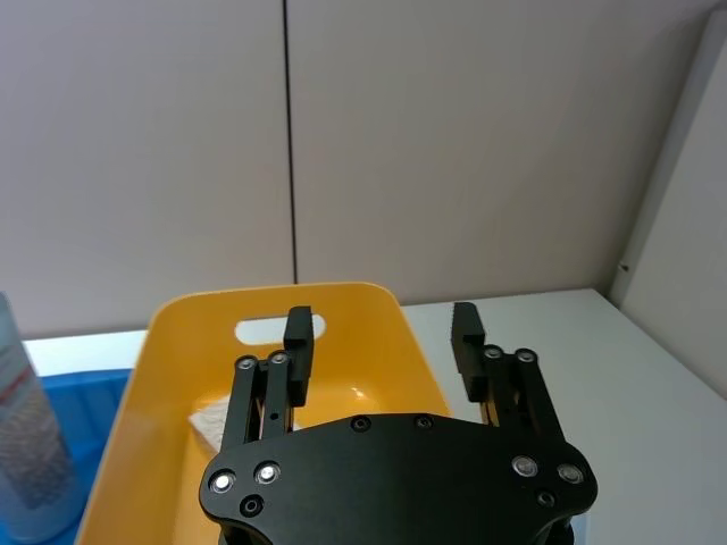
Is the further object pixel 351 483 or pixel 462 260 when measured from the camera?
pixel 462 260

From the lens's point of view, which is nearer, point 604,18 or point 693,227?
point 604,18

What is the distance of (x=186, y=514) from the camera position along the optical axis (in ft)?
1.062

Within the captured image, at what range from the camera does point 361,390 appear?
0.440 m

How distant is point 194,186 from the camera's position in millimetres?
458

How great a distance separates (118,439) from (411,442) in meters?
0.223

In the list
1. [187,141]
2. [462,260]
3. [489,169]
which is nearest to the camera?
[187,141]

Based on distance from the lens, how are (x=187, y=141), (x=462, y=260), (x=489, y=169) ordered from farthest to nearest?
(x=462, y=260), (x=489, y=169), (x=187, y=141)

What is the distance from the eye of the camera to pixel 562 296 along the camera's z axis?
0.637 meters

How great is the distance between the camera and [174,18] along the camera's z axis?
377 mm

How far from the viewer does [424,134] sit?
0.484 meters

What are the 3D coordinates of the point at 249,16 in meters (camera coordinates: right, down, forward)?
(-0.102, -0.223, 0.388)

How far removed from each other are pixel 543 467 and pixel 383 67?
1.361 feet

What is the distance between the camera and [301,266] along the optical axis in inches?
21.18

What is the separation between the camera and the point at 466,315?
6.88 inches

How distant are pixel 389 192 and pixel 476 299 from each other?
209 mm

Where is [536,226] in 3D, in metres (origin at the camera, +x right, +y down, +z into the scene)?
(0.226, -0.058, 0.587)

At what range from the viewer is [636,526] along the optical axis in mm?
345

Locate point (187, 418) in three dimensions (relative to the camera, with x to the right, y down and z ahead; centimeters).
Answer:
(-15.4, 12.9, 38.6)

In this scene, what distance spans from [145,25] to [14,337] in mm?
277

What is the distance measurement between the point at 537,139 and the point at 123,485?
513mm

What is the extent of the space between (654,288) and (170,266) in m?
0.607

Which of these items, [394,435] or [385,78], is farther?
[385,78]
